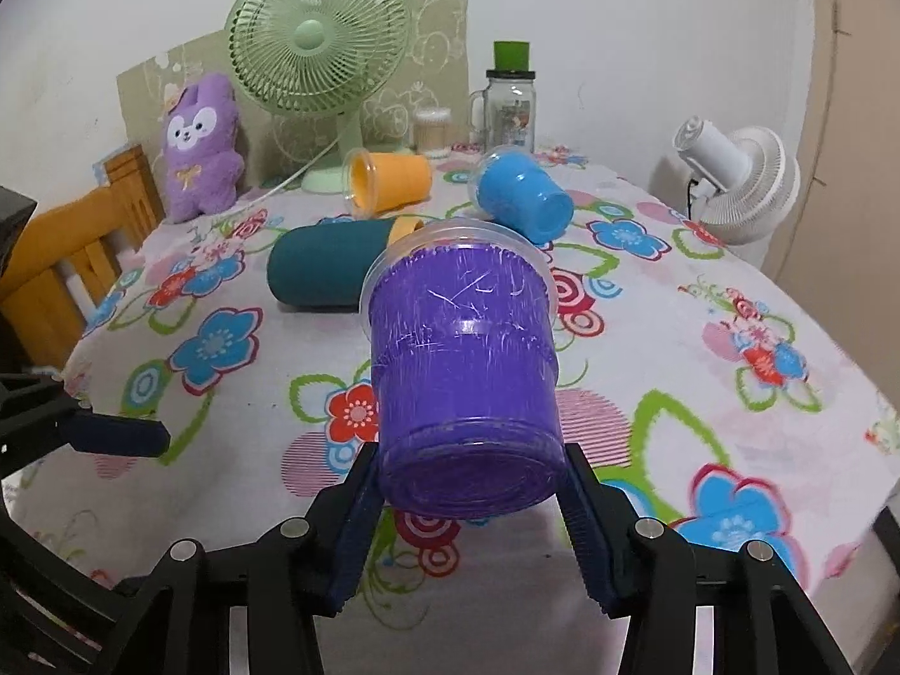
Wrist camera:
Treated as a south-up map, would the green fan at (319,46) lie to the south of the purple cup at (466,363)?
Yes
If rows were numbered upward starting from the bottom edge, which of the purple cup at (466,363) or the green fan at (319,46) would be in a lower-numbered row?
The purple cup
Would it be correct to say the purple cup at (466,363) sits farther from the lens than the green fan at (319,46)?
No
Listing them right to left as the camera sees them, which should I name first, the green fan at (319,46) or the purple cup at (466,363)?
The purple cup
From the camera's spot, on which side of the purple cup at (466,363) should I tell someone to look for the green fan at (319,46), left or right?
Left
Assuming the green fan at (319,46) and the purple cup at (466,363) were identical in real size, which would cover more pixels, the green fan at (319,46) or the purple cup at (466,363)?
The purple cup
